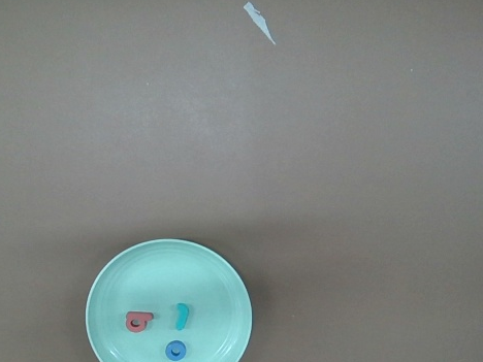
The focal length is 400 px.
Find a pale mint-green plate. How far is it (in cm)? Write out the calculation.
Position in the image: (157, 274)
Edge pixels: (86, 317), (251, 317)
Apparent size = 251 - 86 = 165 px
Actual size ≈ 19.6 cm
Distance from the camera = focal length * actual size / apparent size = 400 * 19.6 / 165 = 47.5 cm
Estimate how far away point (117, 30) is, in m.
0.45
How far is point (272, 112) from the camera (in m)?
0.46
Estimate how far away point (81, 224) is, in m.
0.48
